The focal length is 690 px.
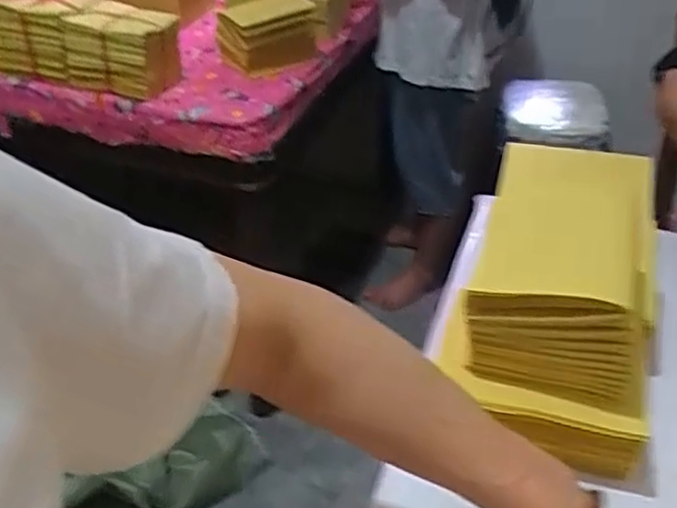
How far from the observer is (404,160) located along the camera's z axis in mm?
1908

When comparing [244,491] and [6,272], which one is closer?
[6,272]

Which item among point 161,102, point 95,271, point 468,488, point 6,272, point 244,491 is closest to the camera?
point 6,272

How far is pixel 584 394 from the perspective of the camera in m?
0.52

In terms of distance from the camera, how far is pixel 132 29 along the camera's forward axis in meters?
1.18

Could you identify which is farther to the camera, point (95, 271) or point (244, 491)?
point (244, 491)

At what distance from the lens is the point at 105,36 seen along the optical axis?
1.19m

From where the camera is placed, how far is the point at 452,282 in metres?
0.84

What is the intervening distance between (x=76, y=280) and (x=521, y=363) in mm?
361

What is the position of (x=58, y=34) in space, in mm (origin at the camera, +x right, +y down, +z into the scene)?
(-488, -388, 1220)

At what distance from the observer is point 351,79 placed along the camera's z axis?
169.3 cm

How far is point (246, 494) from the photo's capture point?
1.57m

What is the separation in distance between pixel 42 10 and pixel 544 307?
3.610ft

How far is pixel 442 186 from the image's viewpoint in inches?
74.33

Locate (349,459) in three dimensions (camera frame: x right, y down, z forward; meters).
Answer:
(0.030, 0.459, 1.604)

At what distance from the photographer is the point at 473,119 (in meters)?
1.60

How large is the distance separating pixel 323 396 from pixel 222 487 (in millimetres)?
1305

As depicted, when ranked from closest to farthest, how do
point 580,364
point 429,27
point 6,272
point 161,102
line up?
1. point 6,272
2. point 580,364
3. point 161,102
4. point 429,27

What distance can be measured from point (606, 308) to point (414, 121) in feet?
4.24

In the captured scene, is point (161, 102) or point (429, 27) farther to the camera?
point (429, 27)

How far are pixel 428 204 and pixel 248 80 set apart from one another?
80.5 cm

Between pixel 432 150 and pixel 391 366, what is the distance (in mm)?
1436

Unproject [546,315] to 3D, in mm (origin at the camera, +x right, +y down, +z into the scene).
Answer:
(147, 42, 480)
